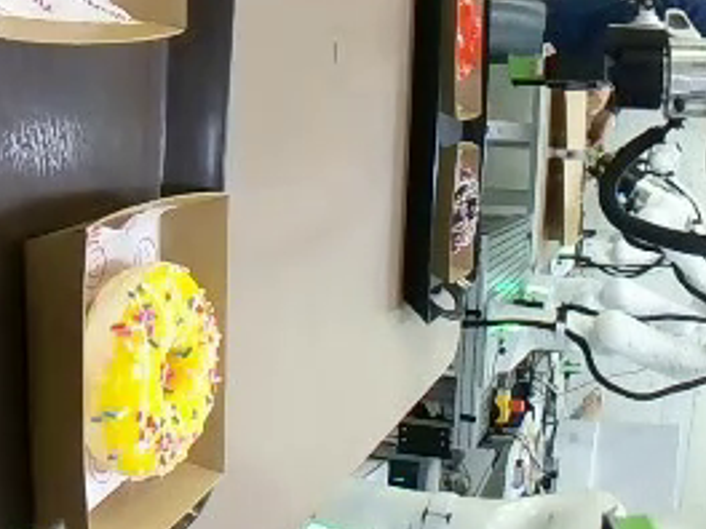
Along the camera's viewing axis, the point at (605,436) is one hundred thirteen inches out.
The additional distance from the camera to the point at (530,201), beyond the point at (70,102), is eighty-six inches.
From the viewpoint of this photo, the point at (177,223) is seventeen inches away.
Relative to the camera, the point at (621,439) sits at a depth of one hundred twelve inches.
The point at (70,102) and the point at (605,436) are one hundred seven inches apart.
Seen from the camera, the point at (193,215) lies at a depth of eighteen inches.
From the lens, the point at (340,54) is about twenty-eight inches away.
